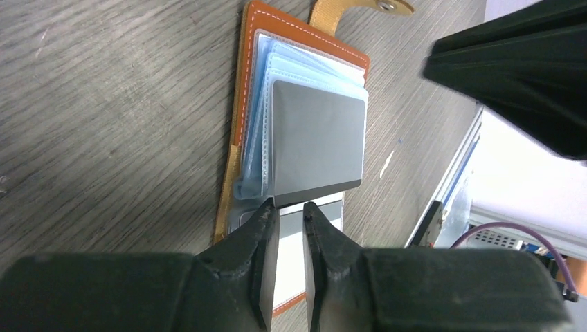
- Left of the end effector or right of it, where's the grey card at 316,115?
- It's right for the grey card at 316,115.
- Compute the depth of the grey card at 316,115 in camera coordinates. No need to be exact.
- Looks like 15cm.
